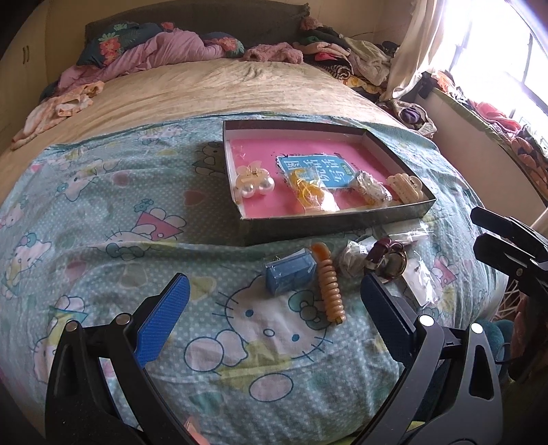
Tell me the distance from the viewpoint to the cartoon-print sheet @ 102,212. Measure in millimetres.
I'd say 209 millimetres.

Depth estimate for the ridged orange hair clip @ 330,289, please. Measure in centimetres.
Roughly 18.0 centimetres.

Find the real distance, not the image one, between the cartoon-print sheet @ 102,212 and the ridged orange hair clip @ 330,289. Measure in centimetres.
Around 28.5 centimetres, point to point.

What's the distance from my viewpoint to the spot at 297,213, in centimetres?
Estimated at 24.4 centimetres.

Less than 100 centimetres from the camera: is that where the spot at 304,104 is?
Yes

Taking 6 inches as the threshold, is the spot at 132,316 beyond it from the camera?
No

